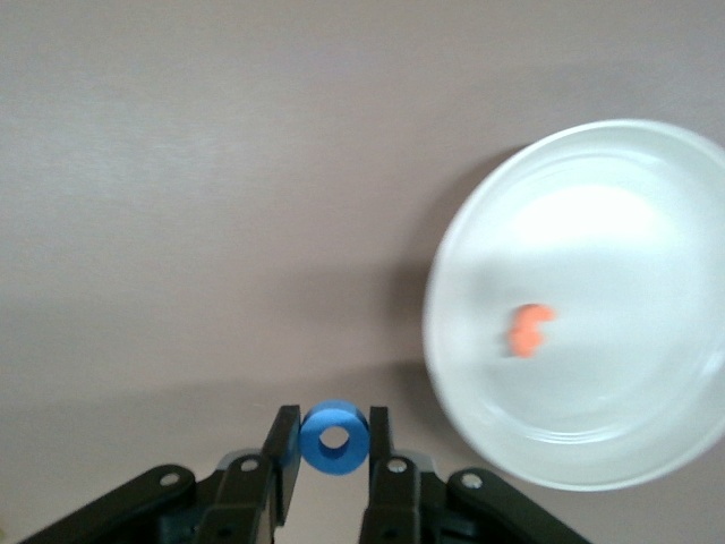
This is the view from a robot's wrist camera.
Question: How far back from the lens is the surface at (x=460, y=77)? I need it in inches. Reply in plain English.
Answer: It's 9.1 inches away.

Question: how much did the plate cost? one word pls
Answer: Unknown

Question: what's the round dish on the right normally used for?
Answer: It's normally used for holding or serving food.

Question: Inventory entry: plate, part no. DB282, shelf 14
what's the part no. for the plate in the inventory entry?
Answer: Part no. DB282

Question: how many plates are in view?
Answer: There is one plate.

